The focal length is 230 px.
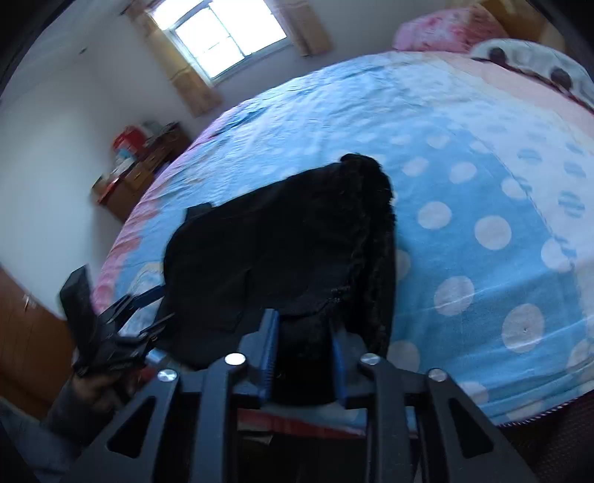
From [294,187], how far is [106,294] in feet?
2.032

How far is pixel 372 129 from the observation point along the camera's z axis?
0.305 meters

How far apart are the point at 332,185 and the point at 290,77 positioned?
7.584ft

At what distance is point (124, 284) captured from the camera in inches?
16.72

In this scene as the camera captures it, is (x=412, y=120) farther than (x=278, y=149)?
No

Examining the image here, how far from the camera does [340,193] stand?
16.0 cm

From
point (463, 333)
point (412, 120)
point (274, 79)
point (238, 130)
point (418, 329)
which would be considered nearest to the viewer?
point (463, 333)

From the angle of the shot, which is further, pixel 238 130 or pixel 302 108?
pixel 238 130

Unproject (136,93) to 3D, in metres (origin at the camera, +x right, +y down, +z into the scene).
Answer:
(-1.989, -1.978, 1.700)

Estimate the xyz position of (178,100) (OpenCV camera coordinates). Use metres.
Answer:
(-1.374, -1.769, 1.882)

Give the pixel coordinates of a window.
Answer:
(222, 37)

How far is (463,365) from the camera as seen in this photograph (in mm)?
101

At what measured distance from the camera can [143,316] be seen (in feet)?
0.988

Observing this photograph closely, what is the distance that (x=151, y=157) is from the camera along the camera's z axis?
1777mm

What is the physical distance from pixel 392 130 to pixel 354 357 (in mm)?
321

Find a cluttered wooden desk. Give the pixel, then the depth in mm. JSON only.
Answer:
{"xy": [141, 163], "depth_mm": 1649}

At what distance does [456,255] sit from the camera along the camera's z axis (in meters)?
0.140

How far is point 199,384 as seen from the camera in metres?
0.065

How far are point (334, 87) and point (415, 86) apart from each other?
0.293 metres
